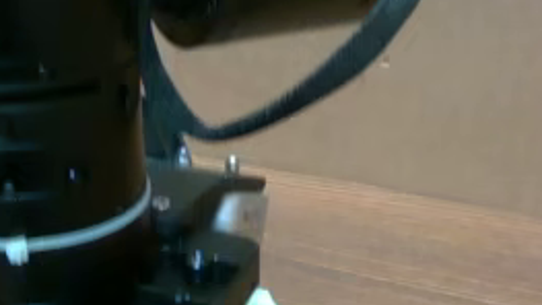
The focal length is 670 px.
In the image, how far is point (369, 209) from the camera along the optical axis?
592 mm

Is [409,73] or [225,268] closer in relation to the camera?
[225,268]

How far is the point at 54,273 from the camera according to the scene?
0.142m

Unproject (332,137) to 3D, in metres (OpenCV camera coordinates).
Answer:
(0.056, -0.014, 0.629)

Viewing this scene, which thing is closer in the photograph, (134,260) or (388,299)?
(134,260)

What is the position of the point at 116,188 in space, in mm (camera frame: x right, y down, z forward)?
(-35, 8, 148)

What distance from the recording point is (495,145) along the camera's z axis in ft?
2.014

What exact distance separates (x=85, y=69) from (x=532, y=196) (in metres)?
0.568

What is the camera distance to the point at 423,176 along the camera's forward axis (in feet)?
2.073

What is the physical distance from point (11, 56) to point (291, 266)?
380mm

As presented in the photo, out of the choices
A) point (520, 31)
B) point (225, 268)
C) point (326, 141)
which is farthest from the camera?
point (326, 141)

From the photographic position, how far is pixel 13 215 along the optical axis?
0.441ft

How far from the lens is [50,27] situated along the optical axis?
12.5cm

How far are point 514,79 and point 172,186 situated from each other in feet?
1.493

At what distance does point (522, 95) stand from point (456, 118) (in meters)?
0.057

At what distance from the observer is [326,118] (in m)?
0.623

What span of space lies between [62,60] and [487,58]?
0.516 m

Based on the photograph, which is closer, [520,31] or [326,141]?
[520,31]

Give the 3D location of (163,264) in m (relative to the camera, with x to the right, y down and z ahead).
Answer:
(-0.028, 0.030, 0.174)

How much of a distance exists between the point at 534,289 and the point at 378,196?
0.528 feet

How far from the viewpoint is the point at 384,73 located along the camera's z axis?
60.3cm

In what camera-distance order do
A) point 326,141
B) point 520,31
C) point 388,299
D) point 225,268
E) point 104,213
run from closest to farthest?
1. point 104,213
2. point 225,268
3. point 388,299
4. point 520,31
5. point 326,141

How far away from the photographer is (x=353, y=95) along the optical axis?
24.12 inches
